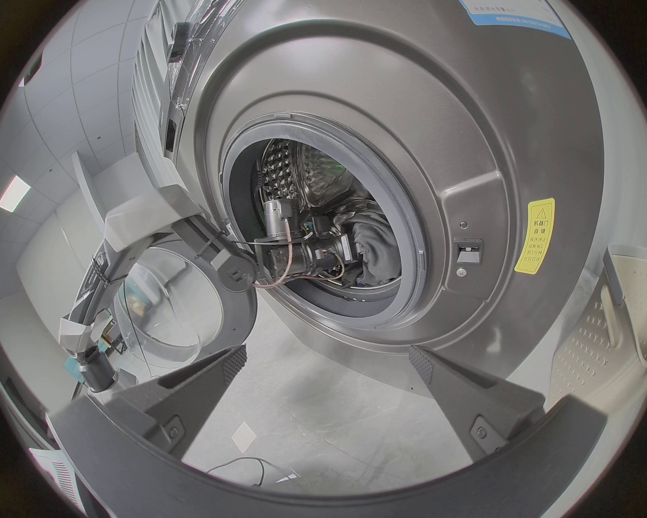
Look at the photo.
If I'm looking through this camera, how far away is the point at x=459, y=313?
[a] 78 mm
[b] 42 mm
[c] 145 mm
c
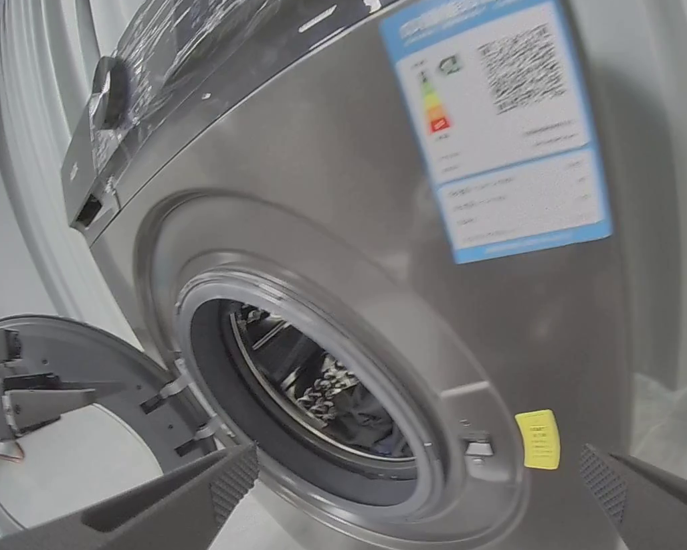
If I'm looking through this camera, how far away is the point at x=279, y=231?
[a] 349 mm
[b] 138 mm
[c] 220 mm
c
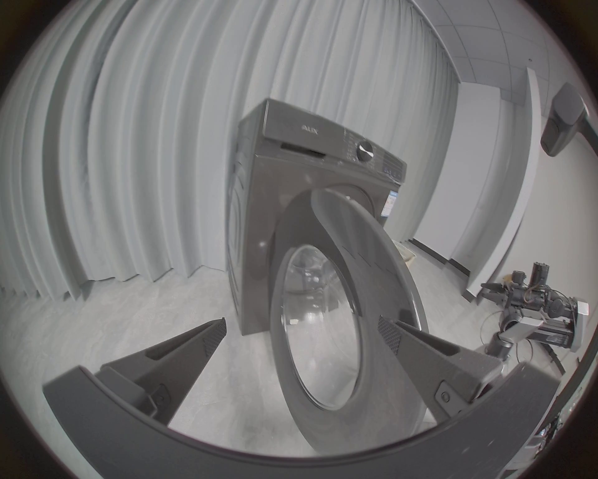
If I'm looking through this camera, how far away is the point at x=184, y=219?
[a] 1302 mm
[b] 708 mm
b
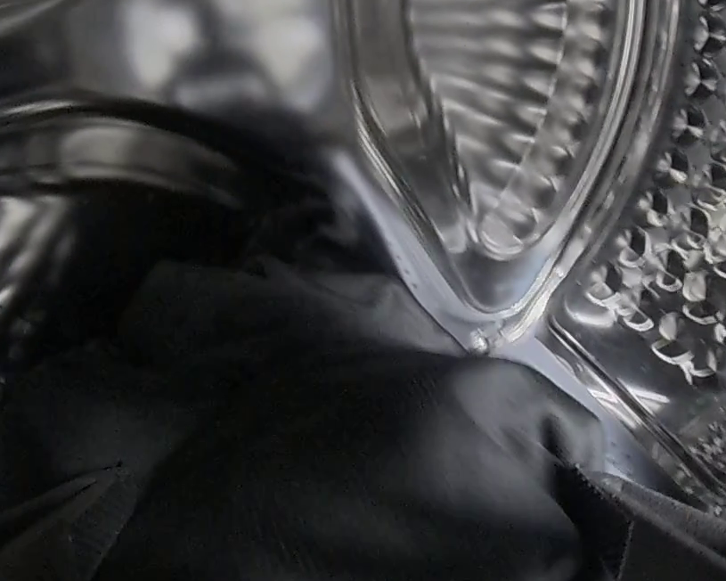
If I'm looking through this camera, how far away is the point at x=640, y=170?
[a] 271 mm
[b] 167 mm
[c] 441 mm
a
